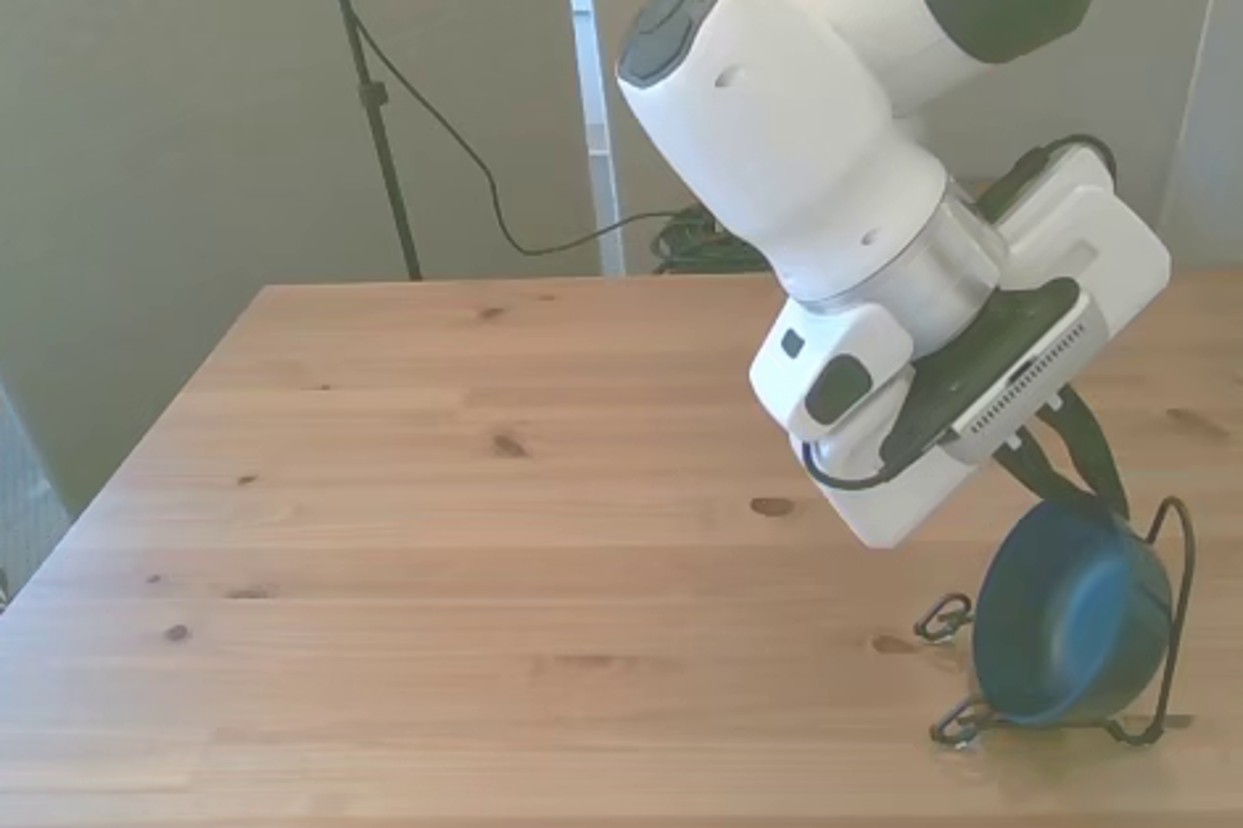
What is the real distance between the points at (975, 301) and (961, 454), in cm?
8.8
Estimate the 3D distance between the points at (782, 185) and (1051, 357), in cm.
16.9
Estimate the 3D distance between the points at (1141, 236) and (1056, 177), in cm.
4.8
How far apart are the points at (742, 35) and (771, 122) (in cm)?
3.4
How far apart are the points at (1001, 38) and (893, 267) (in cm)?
10.5
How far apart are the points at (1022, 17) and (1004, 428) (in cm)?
19.0
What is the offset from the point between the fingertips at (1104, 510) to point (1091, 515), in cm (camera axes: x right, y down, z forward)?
-1.2, 0.0, -1.5
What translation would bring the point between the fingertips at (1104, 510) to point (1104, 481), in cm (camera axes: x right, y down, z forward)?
-0.8, -1.8, -2.1
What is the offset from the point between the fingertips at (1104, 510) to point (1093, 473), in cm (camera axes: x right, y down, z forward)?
-1.4, -2.2, -2.4
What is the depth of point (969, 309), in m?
0.44
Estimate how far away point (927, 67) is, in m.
0.45
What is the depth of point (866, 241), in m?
0.42
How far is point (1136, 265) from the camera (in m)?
0.48
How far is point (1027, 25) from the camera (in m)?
0.42
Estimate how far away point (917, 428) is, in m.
0.48
